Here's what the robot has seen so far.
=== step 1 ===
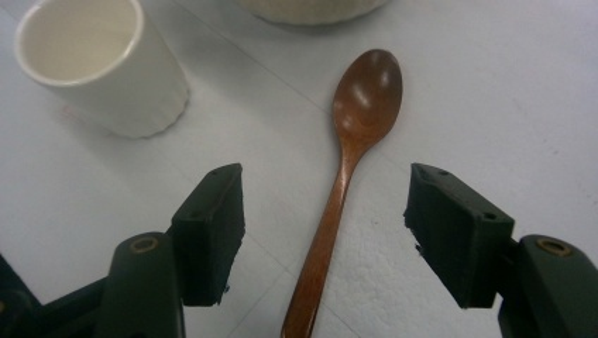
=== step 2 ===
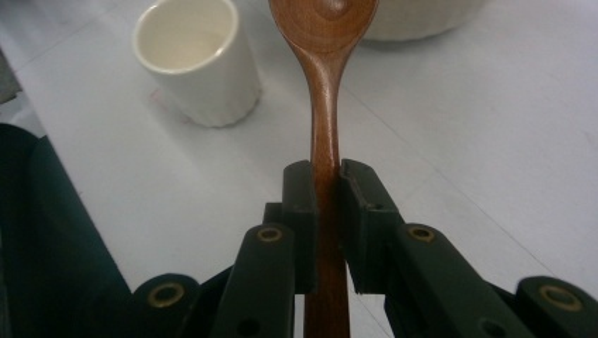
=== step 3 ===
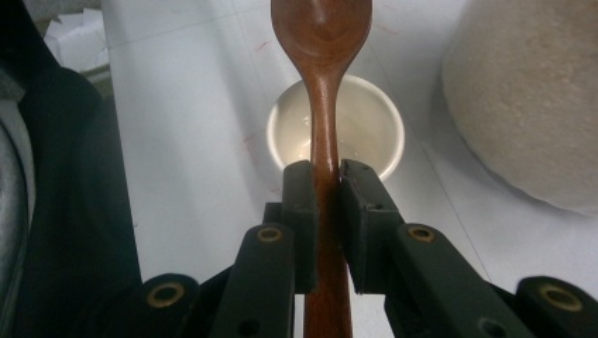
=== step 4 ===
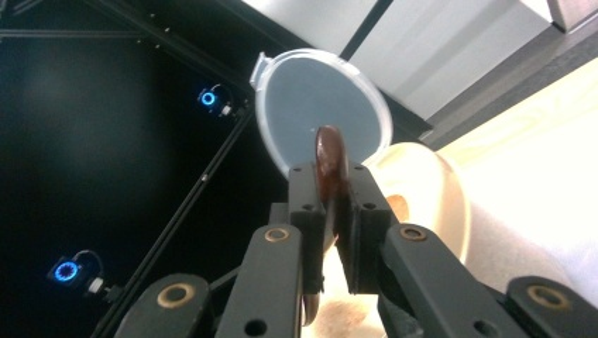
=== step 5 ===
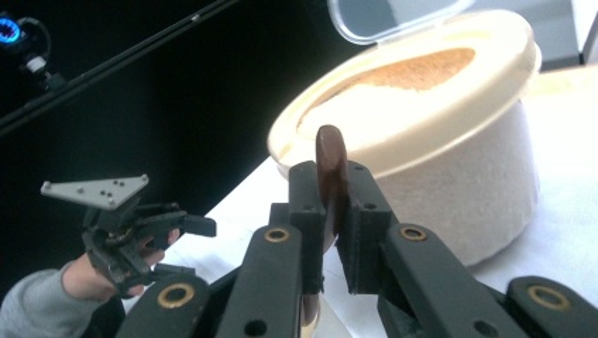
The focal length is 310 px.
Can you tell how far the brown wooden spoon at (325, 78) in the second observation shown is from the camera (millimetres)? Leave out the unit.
102
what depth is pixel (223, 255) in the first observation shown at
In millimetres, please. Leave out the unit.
80
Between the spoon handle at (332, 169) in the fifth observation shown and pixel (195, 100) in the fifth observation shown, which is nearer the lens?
spoon handle at (332, 169) in the fifth observation shown
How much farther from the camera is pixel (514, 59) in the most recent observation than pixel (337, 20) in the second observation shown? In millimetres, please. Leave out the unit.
61
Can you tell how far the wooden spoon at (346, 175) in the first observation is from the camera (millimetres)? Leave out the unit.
183
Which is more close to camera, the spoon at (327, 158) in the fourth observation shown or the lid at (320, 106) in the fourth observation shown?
spoon
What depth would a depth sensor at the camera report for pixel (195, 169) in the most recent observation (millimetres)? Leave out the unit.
1214
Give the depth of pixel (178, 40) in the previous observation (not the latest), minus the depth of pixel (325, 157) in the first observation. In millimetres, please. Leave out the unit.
1301
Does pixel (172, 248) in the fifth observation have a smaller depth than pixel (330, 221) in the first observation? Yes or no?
No
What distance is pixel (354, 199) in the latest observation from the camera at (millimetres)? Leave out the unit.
83
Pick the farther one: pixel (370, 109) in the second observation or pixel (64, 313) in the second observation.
pixel (64, 313) in the second observation
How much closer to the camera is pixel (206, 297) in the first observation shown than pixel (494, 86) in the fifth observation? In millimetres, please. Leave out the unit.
82
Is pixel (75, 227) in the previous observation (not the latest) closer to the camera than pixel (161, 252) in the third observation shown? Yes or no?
No
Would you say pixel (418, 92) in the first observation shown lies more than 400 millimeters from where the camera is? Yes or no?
No
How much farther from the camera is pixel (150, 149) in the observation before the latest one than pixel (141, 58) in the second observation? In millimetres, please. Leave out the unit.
1083
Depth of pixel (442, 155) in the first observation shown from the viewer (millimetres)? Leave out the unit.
192
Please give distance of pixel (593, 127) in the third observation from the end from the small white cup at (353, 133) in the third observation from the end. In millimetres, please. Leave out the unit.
105
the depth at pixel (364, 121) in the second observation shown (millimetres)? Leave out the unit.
215
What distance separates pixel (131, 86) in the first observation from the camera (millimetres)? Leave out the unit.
155
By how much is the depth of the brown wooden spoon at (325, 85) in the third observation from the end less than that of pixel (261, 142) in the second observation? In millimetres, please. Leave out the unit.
117
